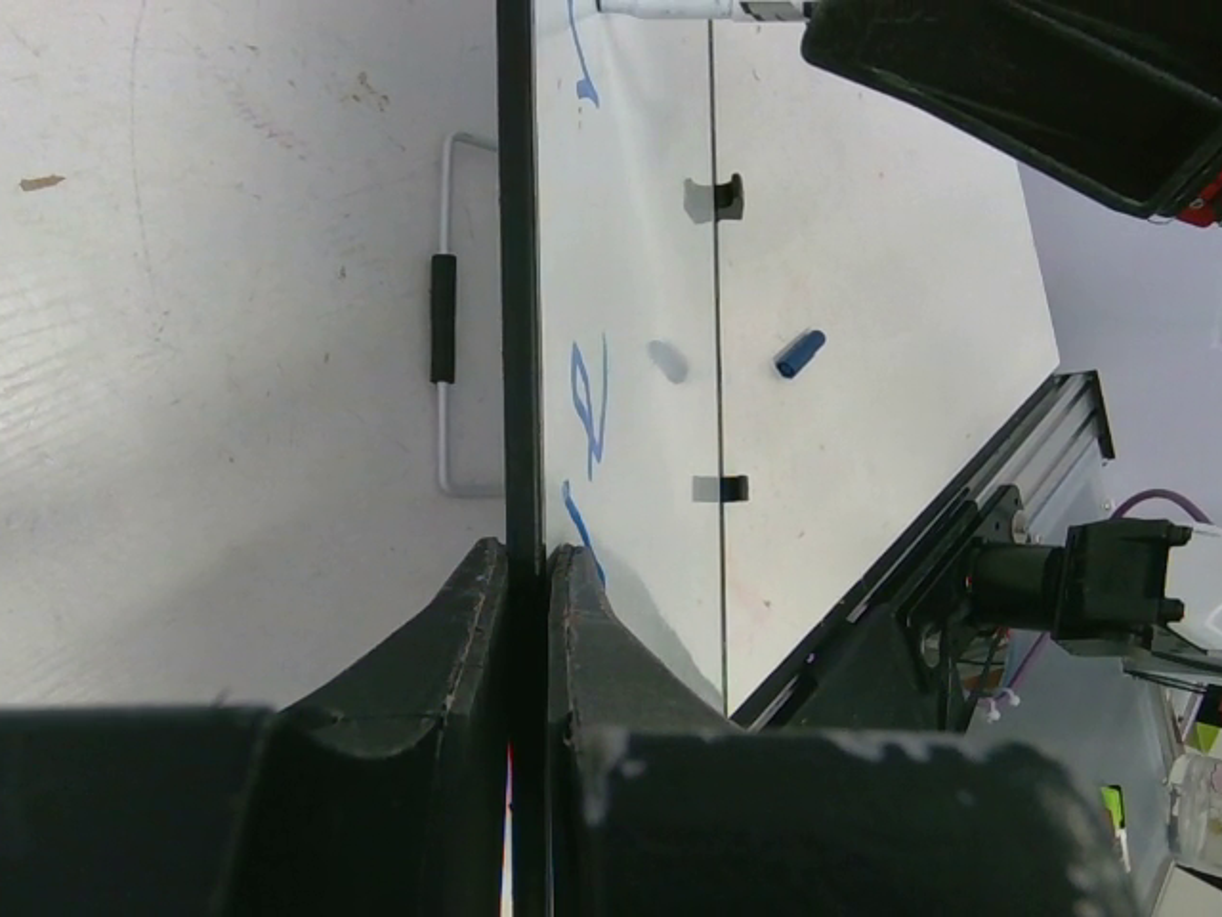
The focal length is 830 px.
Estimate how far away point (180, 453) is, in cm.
27.7
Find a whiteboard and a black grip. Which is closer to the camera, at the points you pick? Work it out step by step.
Whiteboard: pixel (592, 258), depth ≈ 17.0 cm
Black grip: pixel (440, 258), depth ≈ 34.0 cm
Compare the depths: 17.0 < 34.0
Answer: whiteboard
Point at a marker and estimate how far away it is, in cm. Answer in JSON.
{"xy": [800, 352], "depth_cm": 49.0}
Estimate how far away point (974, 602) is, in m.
0.599
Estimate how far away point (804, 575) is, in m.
0.496
